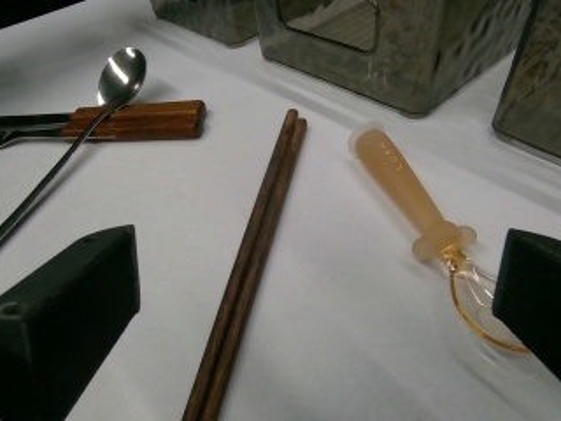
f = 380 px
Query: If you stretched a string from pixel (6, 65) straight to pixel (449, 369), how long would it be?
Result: 46.0 cm
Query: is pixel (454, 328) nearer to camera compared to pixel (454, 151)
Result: yes
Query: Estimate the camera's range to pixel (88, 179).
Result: 22.8 cm
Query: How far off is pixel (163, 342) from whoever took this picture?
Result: 14.9 cm
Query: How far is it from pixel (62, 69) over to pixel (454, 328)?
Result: 38.1 cm
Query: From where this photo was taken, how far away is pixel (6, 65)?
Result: 37.6 cm
